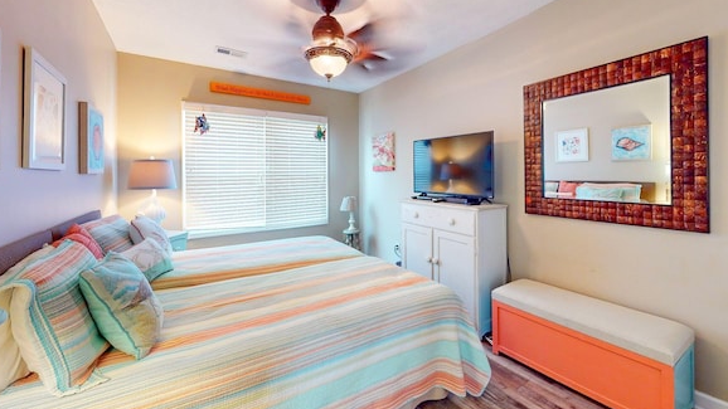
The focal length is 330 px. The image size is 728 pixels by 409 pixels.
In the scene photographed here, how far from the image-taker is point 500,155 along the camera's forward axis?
9.33ft

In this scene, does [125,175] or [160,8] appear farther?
[125,175]

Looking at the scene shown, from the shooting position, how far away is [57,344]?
1.03 metres

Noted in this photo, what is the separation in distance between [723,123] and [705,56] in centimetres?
37

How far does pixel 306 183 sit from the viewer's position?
4.49m

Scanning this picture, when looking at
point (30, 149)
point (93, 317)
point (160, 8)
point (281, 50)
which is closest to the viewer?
point (93, 317)

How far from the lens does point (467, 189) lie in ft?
9.54

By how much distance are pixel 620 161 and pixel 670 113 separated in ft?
1.12

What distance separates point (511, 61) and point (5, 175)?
321 cm

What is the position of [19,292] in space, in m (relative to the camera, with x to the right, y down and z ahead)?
(-1.03, 0.26, 0.98)

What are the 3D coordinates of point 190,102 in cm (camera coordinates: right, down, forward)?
(-193, -113, 368)

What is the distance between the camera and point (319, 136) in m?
4.52

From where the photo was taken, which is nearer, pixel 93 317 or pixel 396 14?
pixel 93 317

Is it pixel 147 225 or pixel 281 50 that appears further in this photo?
pixel 281 50

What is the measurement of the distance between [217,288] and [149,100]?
266 cm

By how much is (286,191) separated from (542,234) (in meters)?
3.03

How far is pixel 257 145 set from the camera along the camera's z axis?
4107 mm

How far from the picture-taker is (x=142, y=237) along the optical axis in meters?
2.26

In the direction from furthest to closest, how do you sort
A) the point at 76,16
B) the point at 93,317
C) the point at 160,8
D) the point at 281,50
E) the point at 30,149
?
1. the point at 281,50
2. the point at 160,8
3. the point at 76,16
4. the point at 30,149
5. the point at 93,317

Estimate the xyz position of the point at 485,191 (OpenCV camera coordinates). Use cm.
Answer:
(103, -10, 275)

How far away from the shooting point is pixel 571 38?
7.63 ft

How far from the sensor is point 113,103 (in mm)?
3252

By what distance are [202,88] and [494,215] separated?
3401 millimetres
